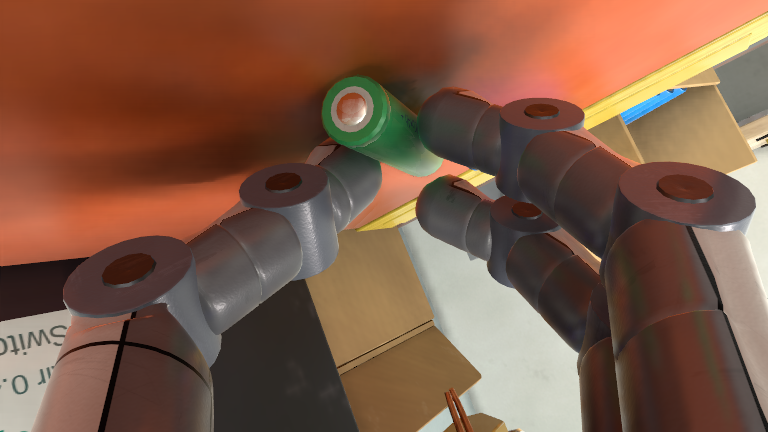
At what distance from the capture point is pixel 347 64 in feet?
0.322

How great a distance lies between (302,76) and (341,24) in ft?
0.049

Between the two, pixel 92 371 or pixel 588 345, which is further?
pixel 588 345

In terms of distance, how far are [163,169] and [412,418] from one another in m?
0.207

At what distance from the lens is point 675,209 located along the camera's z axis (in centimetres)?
7.0

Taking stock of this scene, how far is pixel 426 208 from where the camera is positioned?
126 mm

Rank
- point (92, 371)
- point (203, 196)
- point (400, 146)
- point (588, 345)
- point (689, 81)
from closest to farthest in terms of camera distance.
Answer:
1. point (92, 371)
2. point (588, 345)
3. point (400, 146)
4. point (203, 196)
5. point (689, 81)

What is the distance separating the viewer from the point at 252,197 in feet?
0.336

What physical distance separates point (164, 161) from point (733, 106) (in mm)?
1708

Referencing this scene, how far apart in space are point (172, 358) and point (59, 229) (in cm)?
7.0

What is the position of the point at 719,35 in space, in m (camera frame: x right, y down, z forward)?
(0.113, -0.061, 0.175)

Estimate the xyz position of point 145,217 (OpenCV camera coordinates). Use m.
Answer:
(-0.062, 0.000, 0.134)

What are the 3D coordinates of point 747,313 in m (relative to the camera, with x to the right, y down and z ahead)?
(0.040, 0.011, 0.057)

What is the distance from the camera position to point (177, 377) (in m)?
0.069

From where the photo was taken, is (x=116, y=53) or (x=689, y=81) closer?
(x=116, y=53)

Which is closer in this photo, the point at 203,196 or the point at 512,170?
the point at 512,170

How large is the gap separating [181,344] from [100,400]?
0.014m

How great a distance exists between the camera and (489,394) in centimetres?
186.9

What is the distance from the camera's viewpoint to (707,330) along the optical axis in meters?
0.052

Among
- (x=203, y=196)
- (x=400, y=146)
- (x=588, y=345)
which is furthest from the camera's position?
(x=203, y=196)

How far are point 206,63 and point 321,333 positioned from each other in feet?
0.515

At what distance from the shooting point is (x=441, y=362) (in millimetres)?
324

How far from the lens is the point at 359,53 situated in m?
0.096
